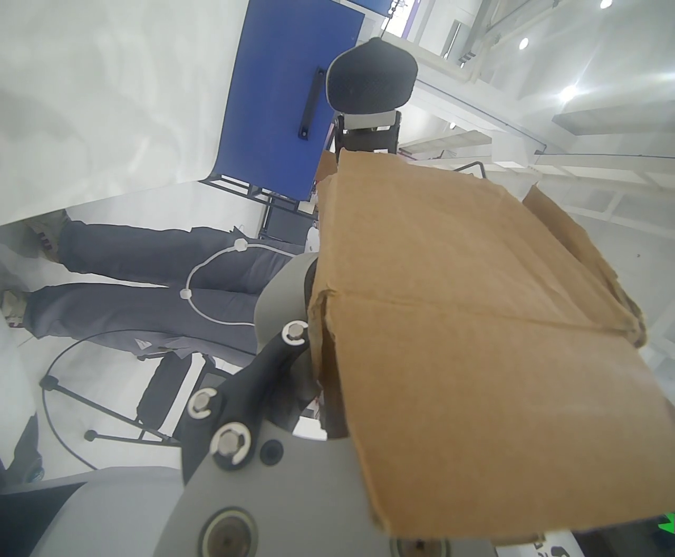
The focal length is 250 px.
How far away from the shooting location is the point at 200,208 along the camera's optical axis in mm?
1978

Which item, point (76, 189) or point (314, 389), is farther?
point (76, 189)

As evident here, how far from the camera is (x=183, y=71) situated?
0.292 meters

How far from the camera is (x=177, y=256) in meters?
0.780

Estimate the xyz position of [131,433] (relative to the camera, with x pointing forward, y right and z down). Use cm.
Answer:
(153.5, -126.3, 99.8)

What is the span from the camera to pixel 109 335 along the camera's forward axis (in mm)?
662

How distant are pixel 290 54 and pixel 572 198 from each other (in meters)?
6.092

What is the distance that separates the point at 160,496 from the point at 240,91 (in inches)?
26.02

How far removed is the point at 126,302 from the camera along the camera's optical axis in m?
0.669

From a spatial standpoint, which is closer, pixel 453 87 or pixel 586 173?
pixel 586 173

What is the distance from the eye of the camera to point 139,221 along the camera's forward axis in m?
1.264

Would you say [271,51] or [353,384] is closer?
[353,384]

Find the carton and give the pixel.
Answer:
[475,317]

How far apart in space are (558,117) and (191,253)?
6.177 meters

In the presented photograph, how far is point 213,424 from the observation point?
0.065 m

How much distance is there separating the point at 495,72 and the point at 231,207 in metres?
5.746

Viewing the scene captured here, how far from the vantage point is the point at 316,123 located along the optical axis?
0.551 m

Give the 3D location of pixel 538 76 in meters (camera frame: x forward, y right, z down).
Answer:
(3.930, 3.593, -3.449)
